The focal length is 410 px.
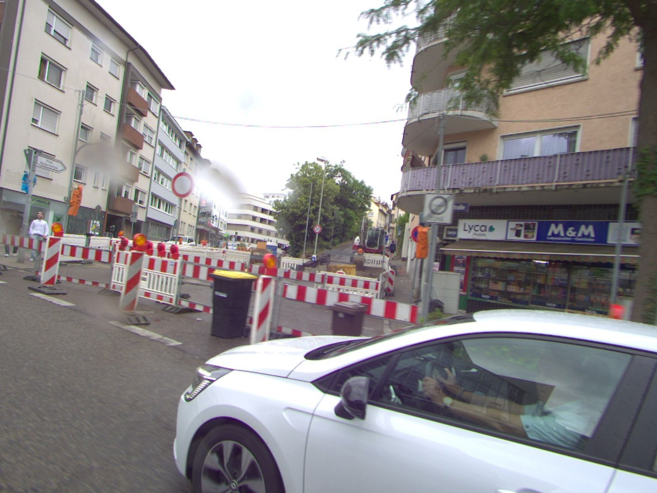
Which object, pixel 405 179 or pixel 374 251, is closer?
pixel 405 179

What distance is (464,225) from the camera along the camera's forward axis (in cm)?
1530

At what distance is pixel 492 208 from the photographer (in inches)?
583

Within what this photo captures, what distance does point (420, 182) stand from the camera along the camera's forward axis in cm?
1540

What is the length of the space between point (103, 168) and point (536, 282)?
31.5 m

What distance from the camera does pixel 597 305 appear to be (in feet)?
46.2

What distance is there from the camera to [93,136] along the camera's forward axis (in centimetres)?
3035

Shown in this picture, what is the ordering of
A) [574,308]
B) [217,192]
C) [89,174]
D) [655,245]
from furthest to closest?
[217,192], [89,174], [574,308], [655,245]

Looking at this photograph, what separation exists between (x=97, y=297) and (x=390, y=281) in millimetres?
13339

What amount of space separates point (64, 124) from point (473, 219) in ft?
90.5

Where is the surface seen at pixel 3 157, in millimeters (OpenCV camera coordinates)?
(-19197, -5080, 23281)

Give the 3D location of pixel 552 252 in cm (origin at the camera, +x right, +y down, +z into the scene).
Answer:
(652, 18, 1209)

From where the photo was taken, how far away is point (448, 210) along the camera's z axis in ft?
26.7

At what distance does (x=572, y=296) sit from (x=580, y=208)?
2.63 m

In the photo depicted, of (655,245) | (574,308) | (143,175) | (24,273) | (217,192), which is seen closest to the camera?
(655,245)

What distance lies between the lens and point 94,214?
31264mm

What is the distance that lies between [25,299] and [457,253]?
39.7ft

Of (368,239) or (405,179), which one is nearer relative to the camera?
(405,179)

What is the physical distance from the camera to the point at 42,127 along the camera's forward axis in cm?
2600

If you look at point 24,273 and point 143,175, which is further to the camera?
point 143,175

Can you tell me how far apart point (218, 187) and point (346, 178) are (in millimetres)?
33561

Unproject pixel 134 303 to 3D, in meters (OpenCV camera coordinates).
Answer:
(-3.41, 0.97, 6.95)

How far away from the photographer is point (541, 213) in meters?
13.7
